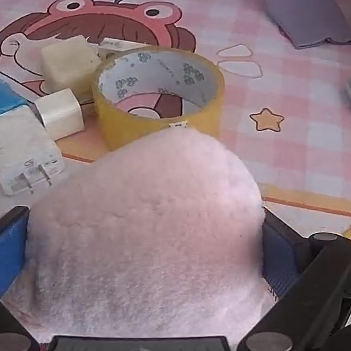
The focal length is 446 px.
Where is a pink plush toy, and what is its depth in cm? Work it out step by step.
Position in the image: (153, 219)
Endpoints: (28, 231), (260, 239)
Size in pixels = sqrt((260 - 28)**2 + (239 - 231)**2) = 232 px
True size ~ 6.6 cm
Distance from the camera = focal length * true size / size in pixels = 446 * 6.6 / 232 = 12.7 cm
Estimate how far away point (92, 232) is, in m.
0.118
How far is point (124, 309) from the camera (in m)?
0.108
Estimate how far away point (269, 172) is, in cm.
29.2
